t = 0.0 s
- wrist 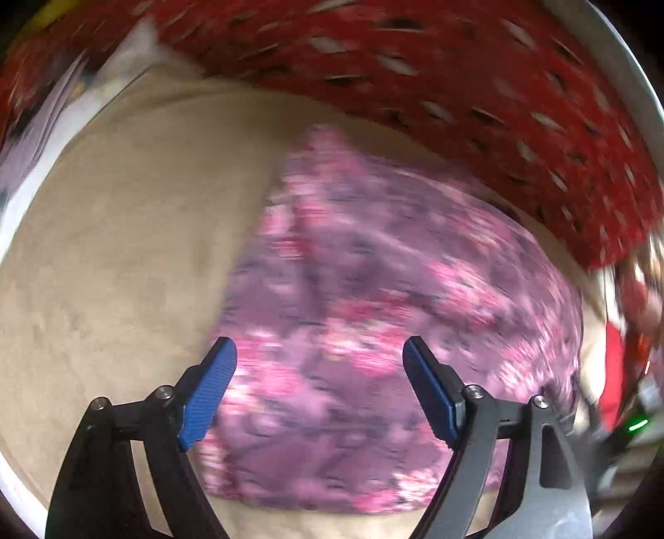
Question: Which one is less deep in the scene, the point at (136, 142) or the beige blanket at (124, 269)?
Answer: beige blanket at (124, 269)

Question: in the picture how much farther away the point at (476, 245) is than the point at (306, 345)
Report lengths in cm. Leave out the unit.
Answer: 4.6

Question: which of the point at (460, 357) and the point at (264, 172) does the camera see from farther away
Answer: point at (264, 172)

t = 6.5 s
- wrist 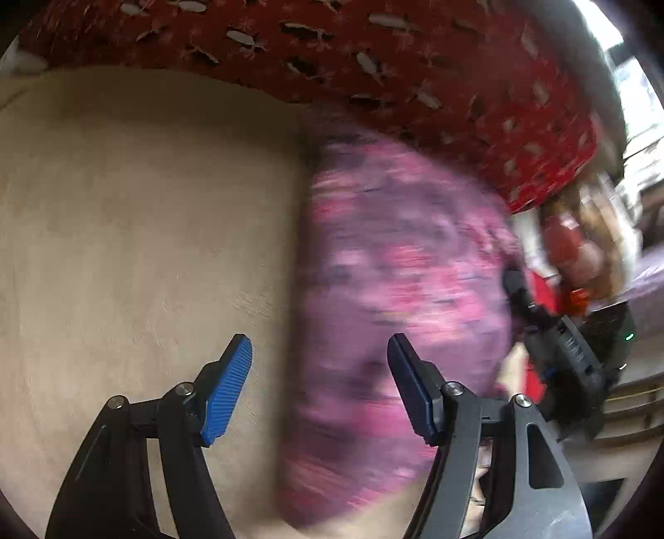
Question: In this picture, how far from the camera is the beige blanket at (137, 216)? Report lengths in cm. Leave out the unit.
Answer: 14.0

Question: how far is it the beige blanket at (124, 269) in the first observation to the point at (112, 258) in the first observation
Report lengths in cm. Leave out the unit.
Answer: 1.8

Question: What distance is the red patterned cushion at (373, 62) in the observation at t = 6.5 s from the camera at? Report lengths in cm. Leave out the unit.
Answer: 19.9

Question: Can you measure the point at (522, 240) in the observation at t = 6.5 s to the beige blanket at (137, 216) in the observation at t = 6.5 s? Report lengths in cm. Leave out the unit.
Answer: 74.2

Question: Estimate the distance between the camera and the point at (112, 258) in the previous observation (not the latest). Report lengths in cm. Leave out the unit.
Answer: 14.8

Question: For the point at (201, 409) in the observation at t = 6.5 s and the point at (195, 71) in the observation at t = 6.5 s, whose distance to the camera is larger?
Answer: point at (195, 71) in the observation at t = 6.5 s

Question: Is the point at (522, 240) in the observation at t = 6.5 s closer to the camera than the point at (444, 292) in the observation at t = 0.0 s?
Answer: No.

